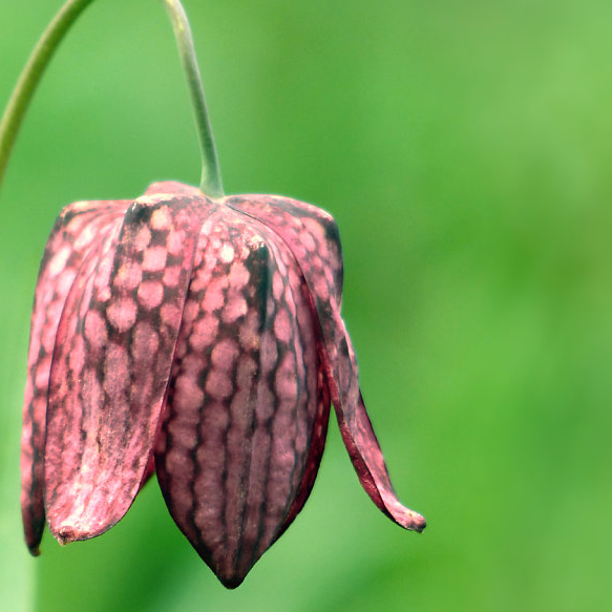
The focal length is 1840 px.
Can I get the width of the dark maroon petal at (239,397)?
(1) 3.1 centimetres (2) 14.2 centimetres (3) 1.4 centimetres (4) 6.6 centimetres
Answer:
3
Depth estimate for the checkered petal at (115,362), please.
(1) 11.1 centimetres (2) 17.7 centimetres
Answer:
2
Give me a length estimate for the checkered petal at (115,362).
(1) 7.3 centimetres (2) 3.5 centimetres
Answer:
2
